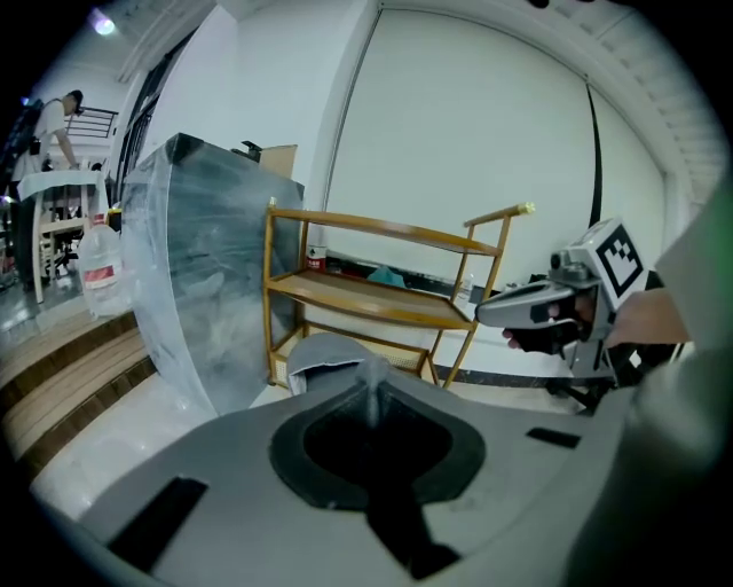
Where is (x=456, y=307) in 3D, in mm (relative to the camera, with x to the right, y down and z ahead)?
(339, 54, 618)

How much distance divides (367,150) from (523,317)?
0.936 meters

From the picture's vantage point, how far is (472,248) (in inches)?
15.12

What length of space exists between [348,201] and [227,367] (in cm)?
83.8

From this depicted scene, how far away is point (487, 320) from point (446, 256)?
72.5 cm

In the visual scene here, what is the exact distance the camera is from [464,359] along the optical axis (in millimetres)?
792

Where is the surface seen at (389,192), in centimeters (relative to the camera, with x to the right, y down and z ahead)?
(10.7, -48.9, 75.8)

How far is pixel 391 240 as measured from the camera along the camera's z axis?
2.695ft

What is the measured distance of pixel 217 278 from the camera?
342 millimetres

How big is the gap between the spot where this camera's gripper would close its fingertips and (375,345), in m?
0.738

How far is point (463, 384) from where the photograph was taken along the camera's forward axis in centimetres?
82.4

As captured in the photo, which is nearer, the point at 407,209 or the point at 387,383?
the point at 387,383

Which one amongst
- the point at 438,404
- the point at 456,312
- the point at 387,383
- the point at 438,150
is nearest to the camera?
the point at 438,404

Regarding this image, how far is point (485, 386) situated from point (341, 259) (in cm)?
107.8

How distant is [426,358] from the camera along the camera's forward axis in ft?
2.535

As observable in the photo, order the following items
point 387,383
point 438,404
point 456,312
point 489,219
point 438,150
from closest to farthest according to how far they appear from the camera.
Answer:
point 438,404 → point 387,383 → point 489,219 → point 456,312 → point 438,150

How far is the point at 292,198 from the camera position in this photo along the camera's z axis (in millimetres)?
561

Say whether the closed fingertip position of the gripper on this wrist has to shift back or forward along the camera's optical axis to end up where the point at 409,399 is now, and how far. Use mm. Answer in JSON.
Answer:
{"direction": "back", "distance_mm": 29}

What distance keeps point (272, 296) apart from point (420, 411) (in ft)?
2.101

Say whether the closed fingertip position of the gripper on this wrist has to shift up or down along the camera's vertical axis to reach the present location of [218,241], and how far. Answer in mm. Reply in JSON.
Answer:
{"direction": "up", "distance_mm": 176}

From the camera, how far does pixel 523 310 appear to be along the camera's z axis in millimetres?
137

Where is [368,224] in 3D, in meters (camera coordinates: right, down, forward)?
(0.001, -0.168, 0.401)

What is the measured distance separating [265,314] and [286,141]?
2.485 feet

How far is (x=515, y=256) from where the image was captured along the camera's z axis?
0.784 m

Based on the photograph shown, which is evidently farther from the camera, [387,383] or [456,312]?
[456,312]

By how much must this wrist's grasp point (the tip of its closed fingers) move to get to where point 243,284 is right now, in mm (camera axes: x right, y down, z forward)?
(-367, -79, 327)
